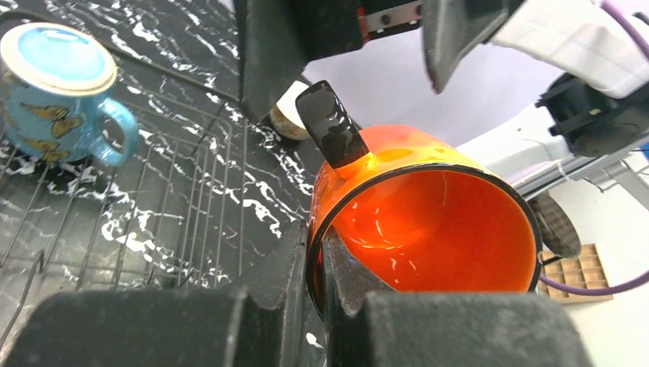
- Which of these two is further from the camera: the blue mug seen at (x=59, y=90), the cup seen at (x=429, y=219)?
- Farther: the blue mug
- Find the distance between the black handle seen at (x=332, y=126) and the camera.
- Depth: 4.6 inches.
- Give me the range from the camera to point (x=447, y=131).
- 30.1 inches from the camera.
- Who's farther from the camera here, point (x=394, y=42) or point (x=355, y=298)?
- That's point (x=394, y=42).
